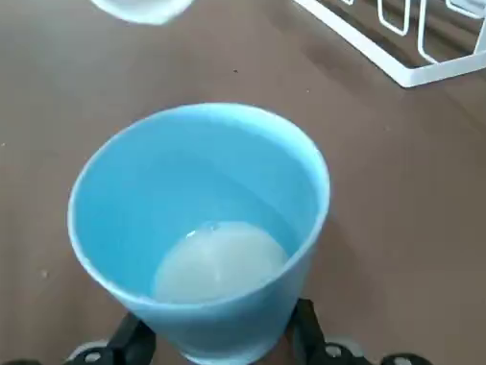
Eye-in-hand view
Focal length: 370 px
gripper advance needed to reach the blue cup at (200, 229): 18 mm
claw alignment to the blue cup at (200, 229): left by 12 mm, up by 31 mm
